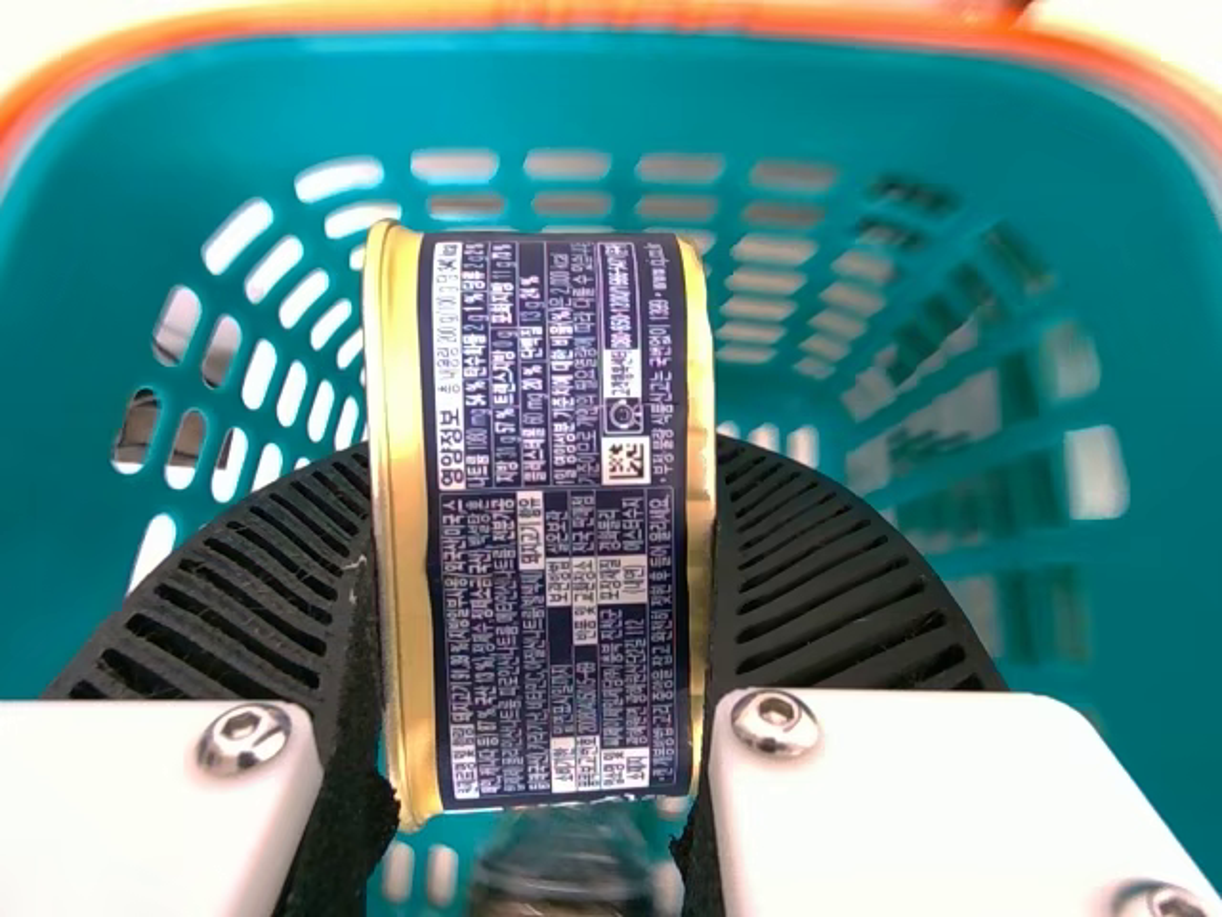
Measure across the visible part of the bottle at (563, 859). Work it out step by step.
True span ≈ 5.9 cm
Edges: (478, 859), (648, 859)
Span in pixels = 648 - 478 = 170 px
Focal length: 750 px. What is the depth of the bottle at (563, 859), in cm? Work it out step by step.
Depth = focal length × true span / span in pixels = 750 × 5.9 / 170 = 26.0 cm
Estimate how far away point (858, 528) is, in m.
0.107
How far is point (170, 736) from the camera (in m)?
0.066
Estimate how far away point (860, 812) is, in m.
0.061
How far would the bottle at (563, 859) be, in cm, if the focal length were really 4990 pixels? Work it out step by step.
Depth = focal length × true span / span in pixels = 4990 × 5.9 / 170 = 173.2 cm
